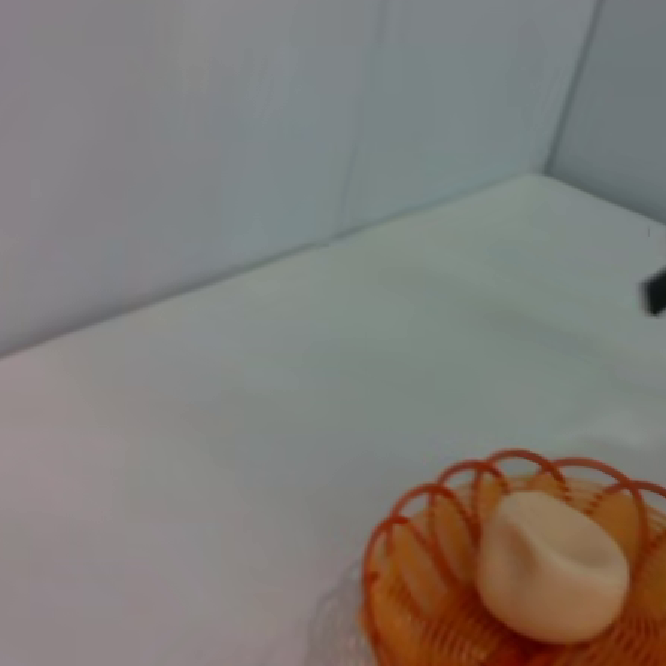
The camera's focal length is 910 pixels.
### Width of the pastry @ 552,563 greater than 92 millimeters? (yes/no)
No

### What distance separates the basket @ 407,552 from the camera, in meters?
0.341 meters from the camera.

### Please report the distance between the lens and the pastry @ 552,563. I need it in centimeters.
The pastry @ 552,563 sits about 33.1 centimeters away.

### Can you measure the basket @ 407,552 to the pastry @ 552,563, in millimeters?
Looks like 53 millimeters.

